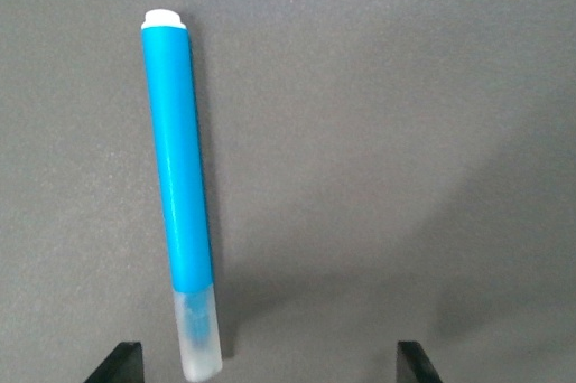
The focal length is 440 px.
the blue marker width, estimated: 1.5 cm
